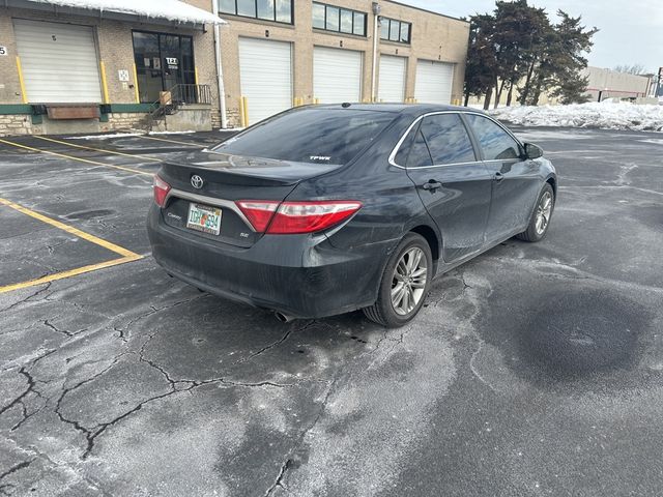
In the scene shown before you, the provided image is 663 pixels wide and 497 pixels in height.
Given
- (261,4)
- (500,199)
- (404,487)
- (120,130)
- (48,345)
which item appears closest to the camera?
(404,487)

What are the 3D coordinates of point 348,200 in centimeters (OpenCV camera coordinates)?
(10, -30, 296)

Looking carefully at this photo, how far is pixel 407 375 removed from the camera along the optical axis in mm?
3080

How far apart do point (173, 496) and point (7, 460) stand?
85cm

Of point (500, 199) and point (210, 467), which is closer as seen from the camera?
point (210, 467)

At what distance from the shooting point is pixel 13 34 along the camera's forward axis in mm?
16844

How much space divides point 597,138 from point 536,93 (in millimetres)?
20314

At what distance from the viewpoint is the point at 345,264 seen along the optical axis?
9.77 ft

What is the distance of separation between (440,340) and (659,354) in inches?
59.1

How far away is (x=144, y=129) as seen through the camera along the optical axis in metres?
19.8

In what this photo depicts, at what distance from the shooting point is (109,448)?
2377 millimetres

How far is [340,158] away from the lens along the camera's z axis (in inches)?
128

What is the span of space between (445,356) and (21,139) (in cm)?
1795

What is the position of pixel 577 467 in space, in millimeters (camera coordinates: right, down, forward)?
(1189, 1059, 2330)

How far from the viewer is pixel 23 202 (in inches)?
285

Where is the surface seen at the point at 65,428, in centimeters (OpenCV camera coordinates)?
(-138, 93, 250)

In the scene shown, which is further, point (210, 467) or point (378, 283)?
point (378, 283)

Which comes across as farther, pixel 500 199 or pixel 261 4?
pixel 261 4

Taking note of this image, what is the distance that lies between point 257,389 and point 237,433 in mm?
377

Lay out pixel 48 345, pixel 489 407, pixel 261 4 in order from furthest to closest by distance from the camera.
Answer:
pixel 261 4 → pixel 48 345 → pixel 489 407

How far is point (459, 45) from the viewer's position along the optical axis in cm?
3600

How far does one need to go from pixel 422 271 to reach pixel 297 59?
23.8m

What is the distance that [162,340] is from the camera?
3389 millimetres
